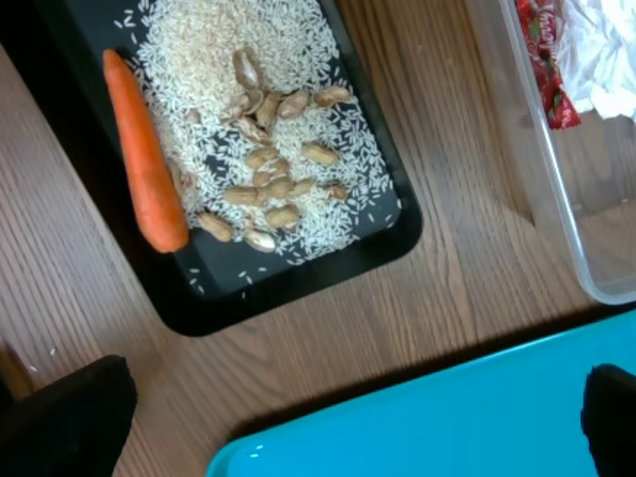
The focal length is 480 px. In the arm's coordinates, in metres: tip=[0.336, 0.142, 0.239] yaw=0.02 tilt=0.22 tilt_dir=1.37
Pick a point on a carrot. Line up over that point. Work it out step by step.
Carrot: pixel (156, 202)
Where the gripper would land: (343, 182)
Error right in the image ≈ -0.121 m
Error up in the image ≈ -0.011 m
Image right, in the arm's axes = (cos(yaw), sin(yaw)) = (cos(0.02), sin(0.02)) = (1.000, 0.020)
Image up, in the arm's axes = (-sin(yaw), cos(yaw)) = (-0.020, 1.000)
Move = error right × image right + error up × image up = -0.121 × (1.000, 0.020) + (-0.011) × (-0.020, 1.000) = (-0.121, -0.013) m
Target = tip + move = (0.336, 0.142) + (-0.121, -0.013) = (0.215, 0.129) m
Length of the move = √((-0.121)² + (-0.013)²) = 0.122 m
Lined up before moving (within 0.02 m)? 0.122 ≥ 0.02, so no
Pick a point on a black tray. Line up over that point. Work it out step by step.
Black tray: pixel (204, 299)
Where the gripper would land: (343, 182)
Error right in the image ≈ -0.103 m
Error up in the image ≈ -0.090 m
Image right, in the arm's axes = (cos(yaw), sin(yaw)) = (cos(0.02), sin(0.02)) = (1.000, 0.020)
Image up, in the arm's axes = (-sin(yaw), cos(yaw)) = (-0.020, 1.000)
Move = error right × image right + error up × image up = -0.103 × (1.000, 0.020) + (-0.090) × (-0.020, 1.000) = (-0.101, -0.092) m
Target = tip + move = (0.336, 0.142) + (-0.101, -0.092) = (0.235, 0.050) m
Length of the move = √((-0.101)² + (-0.092)²) = 0.137 m
Lined up before moving (within 0.02 m)? 0.137 ≥ 0.02, so no
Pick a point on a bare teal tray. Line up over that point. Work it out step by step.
Bare teal tray: pixel (480, 419)
Where the gripper would land: (343, 182)
Error right in the image ≈ 0.113 m
Error up in the image ≈ -0.195 m
Image right, in the arm's axes = (cos(yaw), sin(yaw)) = (cos(0.02), sin(0.02)) = (1.000, 0.020)
Image up, in the arm's axes = (-sin(yaw), cos(yaw)) = (-0.020, 1.000)
Move = error right × image right + error up × image up = 0.113 × (1.000, 0.020) + (-0.195) × (-0.020, 1.000) = (0.117, -0.193) m
Target = tip + move = (0.336, 0.142) + (0.117, -0.193) = (0.453, -0.051) m
Length of the move = √(0.117² + (-0.193)²) = 0.226 m
Lined up before moving (within 0.02 m)? 0.226 ≥ 0.02, so no
